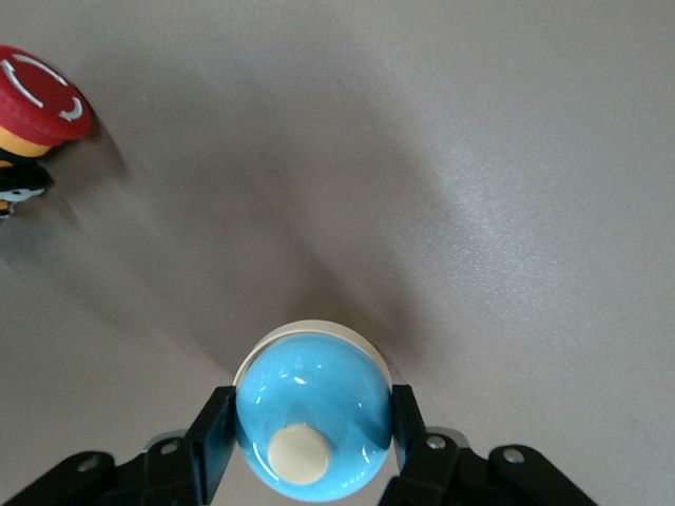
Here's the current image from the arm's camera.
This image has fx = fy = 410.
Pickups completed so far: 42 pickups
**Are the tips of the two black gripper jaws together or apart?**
Apart

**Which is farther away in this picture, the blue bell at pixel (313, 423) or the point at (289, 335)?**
point at (289, 335)

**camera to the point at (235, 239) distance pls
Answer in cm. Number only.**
17.4

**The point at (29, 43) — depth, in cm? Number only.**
16.5

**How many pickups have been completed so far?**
So far, 42 pickups have been completed.

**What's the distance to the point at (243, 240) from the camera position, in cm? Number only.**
17.4

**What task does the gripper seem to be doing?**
Grasping a blue dome-shaped object

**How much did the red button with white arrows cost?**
The photo doesn't show its price, so I can't tell.

